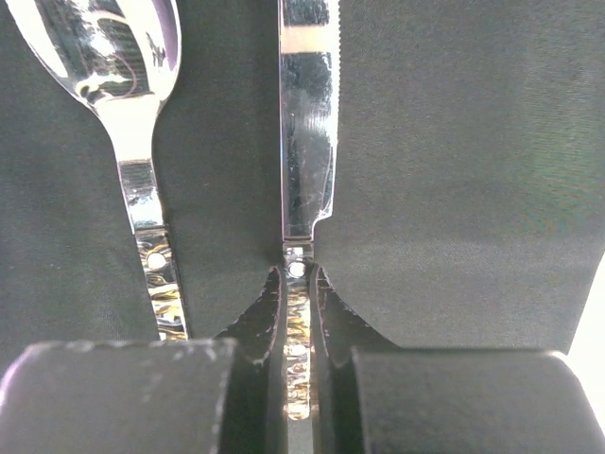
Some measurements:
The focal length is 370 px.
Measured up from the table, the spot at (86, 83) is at 2.1 cm.
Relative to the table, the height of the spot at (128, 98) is 1.5 cm.
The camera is 13.1 cm above the table.
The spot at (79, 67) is 2.2 cm above the table.
